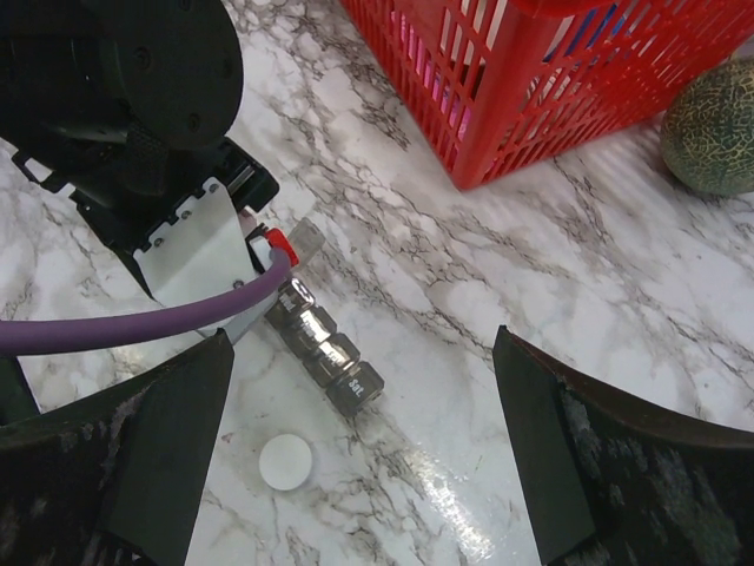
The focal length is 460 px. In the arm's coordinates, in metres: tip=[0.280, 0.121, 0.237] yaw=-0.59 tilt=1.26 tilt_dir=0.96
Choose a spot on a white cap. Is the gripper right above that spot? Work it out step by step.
White cap: pixel (286, 454)
Where the gripper would land: (353, 423)
Error right in the image ≈ -0.049 m
Error up in the image ≈ -0.023 m
Image right, in the arm's axes = (cos(yaw), sin(yaw)) = (cos(-0.59), sin(-0.59)) = (0.831, -0.556)
Image up, in the arm's axes = (-sin(yaw), cos(yaw)) = (0.556, 0.831)
Move = error right × image right + error up × image up = -0.049 × (0.831, -0.556) + (-0.023) × (0.556, 0.831) = (-0.054, 0.008) m
Target = tip + move = (0.280, 0.121) + (-0.054, 0.008) = (0.226, 0.129) m
Distance to move = √((-0.054)² + 0.008²) = 0.055 m
Lined up (within 0.02 m)? 0.055 ≥ 0.02, so no
